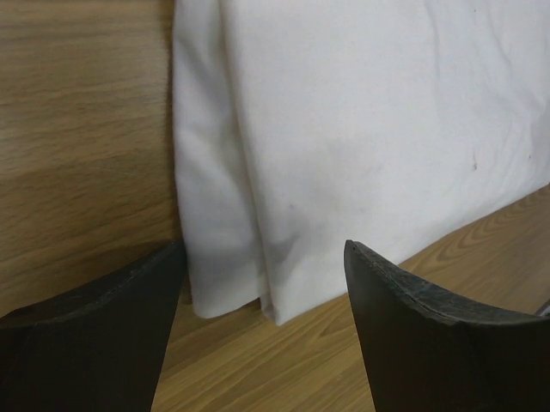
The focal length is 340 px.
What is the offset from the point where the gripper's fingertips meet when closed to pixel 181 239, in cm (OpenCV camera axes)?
(-3.7, -0.4, 0.0)

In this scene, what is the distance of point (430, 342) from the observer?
0.068 meters

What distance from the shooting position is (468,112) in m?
0.191

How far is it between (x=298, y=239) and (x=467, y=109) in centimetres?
12.8

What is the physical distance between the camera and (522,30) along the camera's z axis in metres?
0.212

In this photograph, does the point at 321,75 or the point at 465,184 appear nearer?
the point at 321,75

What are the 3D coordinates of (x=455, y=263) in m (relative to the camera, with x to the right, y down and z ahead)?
(0.158, 0.046, 0.295)

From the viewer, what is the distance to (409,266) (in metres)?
0.256

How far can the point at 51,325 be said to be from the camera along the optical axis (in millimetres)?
63

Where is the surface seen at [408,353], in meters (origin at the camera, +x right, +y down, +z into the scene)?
(0.031, 0.034, 0.079)

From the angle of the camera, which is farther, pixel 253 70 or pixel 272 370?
pixel 272 370

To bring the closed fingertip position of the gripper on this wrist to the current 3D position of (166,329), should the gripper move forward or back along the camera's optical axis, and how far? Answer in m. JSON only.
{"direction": "back", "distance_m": 0.023}

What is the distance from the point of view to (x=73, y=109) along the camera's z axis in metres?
0.117

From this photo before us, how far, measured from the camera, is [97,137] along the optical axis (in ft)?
0.405

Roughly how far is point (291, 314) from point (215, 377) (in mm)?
59

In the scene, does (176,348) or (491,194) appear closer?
(176,348)

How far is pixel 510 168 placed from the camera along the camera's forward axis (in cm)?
22.6

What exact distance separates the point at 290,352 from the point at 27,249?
15.1cm

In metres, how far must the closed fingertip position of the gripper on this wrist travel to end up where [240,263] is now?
0.016

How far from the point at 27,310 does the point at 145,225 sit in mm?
66

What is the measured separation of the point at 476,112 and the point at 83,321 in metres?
0.217

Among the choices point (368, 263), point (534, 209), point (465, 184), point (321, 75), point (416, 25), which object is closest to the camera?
point (368, 263)

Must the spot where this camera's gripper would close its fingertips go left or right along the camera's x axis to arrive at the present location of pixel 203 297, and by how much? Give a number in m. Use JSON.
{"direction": "left", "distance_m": 0.029}

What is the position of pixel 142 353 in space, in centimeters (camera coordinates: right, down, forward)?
(-4.2, 4.4, 10.3)

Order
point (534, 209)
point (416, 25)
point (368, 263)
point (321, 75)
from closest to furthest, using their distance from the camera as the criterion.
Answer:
point (368, 263) → point (321, 75) → point (416, 25) → point (534, 209)

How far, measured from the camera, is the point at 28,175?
0.377 feet

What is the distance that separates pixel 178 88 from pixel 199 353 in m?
0.128
